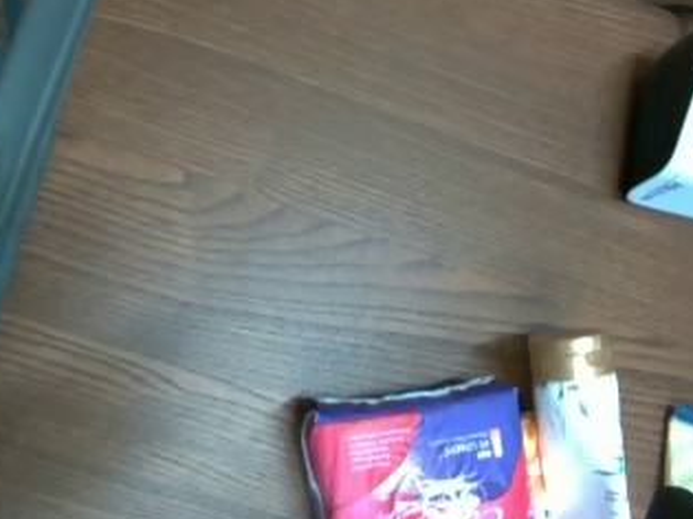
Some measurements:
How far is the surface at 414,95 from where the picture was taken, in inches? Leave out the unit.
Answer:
20.5
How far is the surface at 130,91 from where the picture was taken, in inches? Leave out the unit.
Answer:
18.0
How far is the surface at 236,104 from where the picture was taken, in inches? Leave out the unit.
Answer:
18.8
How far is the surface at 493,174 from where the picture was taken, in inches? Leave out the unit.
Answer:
20.9
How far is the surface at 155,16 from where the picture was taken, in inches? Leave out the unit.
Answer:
18.5
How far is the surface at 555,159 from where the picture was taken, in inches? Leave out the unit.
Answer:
21.6
